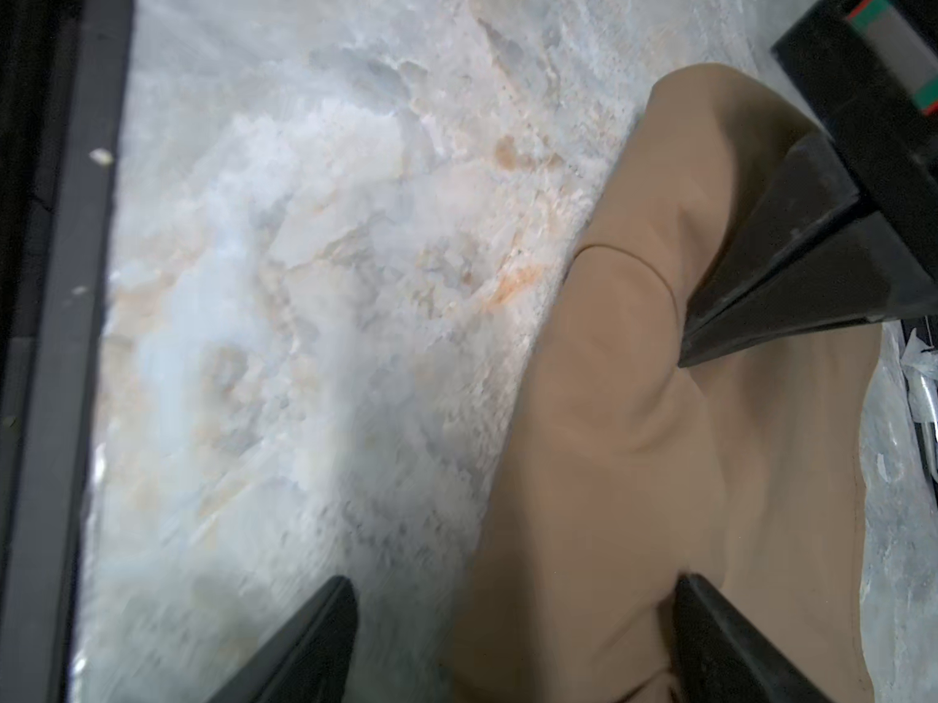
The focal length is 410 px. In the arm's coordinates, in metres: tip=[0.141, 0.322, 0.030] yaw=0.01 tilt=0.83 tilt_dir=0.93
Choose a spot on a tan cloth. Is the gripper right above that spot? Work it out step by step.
Tan cloth: pixel (638, 477)
Where the gripper would land: (484, 590)
Error right in the picture ≈ 0.039 m
Error up in the picture ≈ 0.025 m
Picture right, in the arm's axes = (cos(yaw), sin(yaw)) = (cos(0.01), sin(0.01)) = (1.000, 0.010)
Picture up, in the arm's axes = (-sin(yaw), cos(yaw)) = (-0.010, 1.000)
Move = error right * picture right + error up * picture up = 0.039 * (1.000, 0.010) + 0.025 * (-0.010, 1.000) = (0.039, 0.025) m
Goal = tip + move = (0.141, 0.322) + (0.039, 0.025) = (0.180, 0.347) m
Length of the move = sqrt(0.039^2 + 0.025^2) = 0.046 m
Lined up (within 0.02 m)? 0.046 >= 0.02, so no
